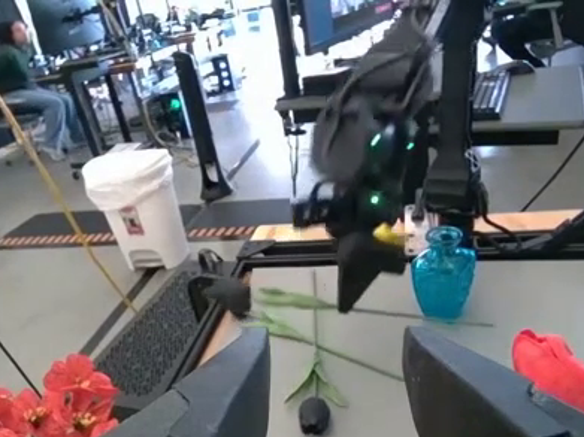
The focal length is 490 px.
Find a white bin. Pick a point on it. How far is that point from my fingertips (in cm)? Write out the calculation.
Where the fingertips would meet: at (338, 357), depth ≈ 11.0 cm
White bin: at (129, 176), depth ≈ 232.5 cm
Ahead = object depth − fingertip depth = 232.5 − 11.0 = 221.5 cm
Right of the fingertips ≈ -80.2 cm
Down from the fingertips ≈ -48.5 cm
Straight-line distance = √(ahead² + right² + down²) = √(221.5² + (-80.2)² + (-48.5)²) = 240.5 cm
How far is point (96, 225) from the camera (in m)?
3.249
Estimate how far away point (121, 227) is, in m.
2.544
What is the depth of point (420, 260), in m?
0.639
